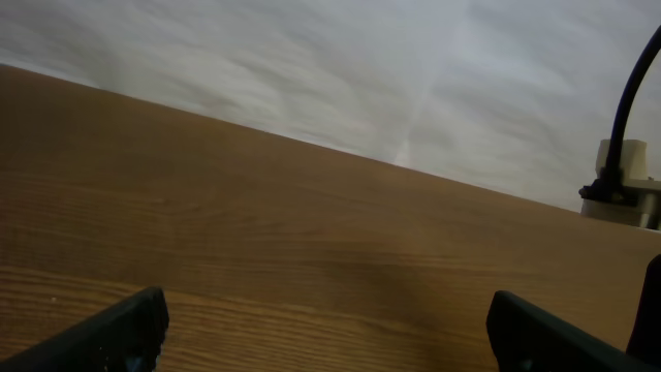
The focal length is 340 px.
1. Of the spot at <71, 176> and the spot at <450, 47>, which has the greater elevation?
the spot at <450, 47>
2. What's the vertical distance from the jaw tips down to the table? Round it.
about 17 centimetres
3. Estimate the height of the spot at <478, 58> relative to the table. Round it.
about 23 centimetres
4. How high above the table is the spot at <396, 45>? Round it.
about 21 centimetres
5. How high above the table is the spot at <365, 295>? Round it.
about 0 centimetres
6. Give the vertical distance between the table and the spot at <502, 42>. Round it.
about 27 centimetres
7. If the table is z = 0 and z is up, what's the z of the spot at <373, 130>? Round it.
about 6 centimetres
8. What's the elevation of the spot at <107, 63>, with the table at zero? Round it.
about 5 centimetres
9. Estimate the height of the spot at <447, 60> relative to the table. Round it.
about 21 centimetres
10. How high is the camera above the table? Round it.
about 25 centimetres
